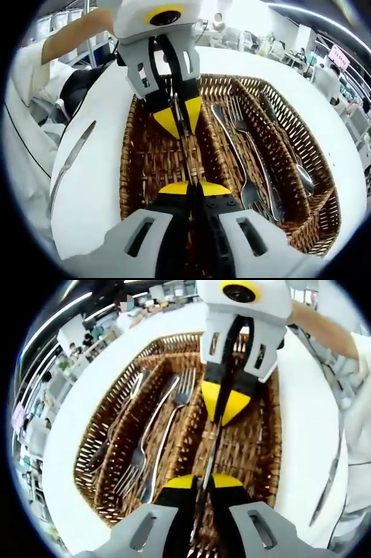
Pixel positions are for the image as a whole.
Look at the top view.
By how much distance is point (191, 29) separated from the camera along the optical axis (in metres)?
0.099

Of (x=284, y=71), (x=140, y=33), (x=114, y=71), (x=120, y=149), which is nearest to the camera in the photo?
(x=140, y=33)

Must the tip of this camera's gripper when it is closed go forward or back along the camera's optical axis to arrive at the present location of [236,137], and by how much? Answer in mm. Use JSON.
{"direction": "forward", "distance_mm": 42}

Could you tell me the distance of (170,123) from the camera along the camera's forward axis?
14.1cm

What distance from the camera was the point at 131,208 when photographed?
2.90 inches

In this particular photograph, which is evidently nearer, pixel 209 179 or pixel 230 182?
pixel 230 182

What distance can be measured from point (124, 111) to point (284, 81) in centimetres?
56.3

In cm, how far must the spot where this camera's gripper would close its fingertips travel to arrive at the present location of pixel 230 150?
5.6

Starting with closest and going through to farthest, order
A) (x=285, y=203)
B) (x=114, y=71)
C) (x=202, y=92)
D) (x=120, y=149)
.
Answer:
(x=285, y=203) < (x=120, y=149) < (x=202, y=92) < (x=114, y=71)

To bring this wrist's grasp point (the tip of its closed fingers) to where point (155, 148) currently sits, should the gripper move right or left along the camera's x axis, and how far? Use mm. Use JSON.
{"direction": "left", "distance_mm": 59}

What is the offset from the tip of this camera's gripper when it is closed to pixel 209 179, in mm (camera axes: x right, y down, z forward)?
(7, 0, -1)

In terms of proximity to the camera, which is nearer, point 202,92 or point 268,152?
point 268,152

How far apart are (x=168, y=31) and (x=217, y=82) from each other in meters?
0.137

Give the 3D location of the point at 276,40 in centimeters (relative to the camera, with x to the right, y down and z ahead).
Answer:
(213.2, -224.9, 191.4)

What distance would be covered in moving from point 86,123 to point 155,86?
18.1 centimetres

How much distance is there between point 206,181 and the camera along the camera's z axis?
127 millimetres

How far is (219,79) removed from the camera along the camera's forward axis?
0.668 ft

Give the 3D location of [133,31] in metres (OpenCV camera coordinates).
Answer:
(-0.050, -0.082, 0.070)

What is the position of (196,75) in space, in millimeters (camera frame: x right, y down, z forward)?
(4, -60, 128)

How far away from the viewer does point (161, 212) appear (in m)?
0.063

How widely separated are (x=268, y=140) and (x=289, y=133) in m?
0.083

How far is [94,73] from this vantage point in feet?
2.123

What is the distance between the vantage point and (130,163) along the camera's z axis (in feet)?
0.320

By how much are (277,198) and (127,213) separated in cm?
16.1

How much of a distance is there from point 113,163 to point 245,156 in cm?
17.7

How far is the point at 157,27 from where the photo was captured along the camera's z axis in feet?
0.250

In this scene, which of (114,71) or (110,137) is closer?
(110,137)
